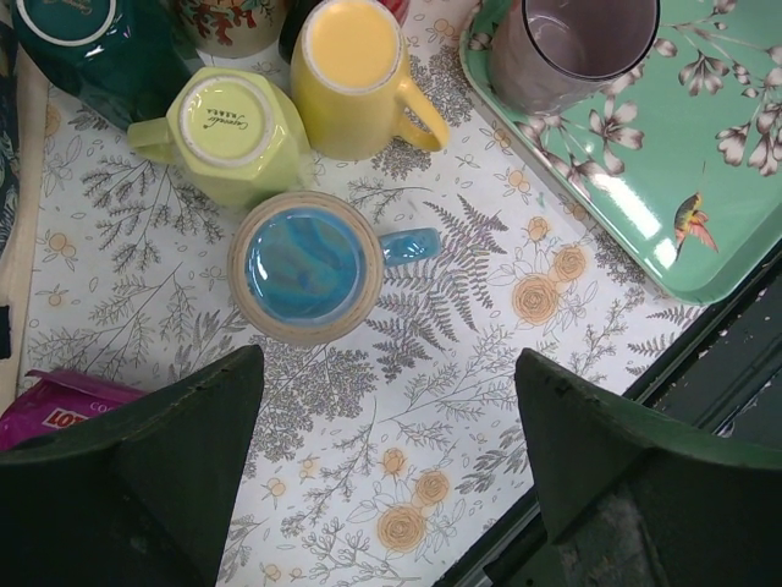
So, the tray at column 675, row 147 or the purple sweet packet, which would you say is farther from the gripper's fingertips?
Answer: The tray
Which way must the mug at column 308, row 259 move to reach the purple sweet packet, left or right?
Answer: Left
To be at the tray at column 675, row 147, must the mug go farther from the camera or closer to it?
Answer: Farther
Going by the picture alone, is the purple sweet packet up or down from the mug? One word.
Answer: Down
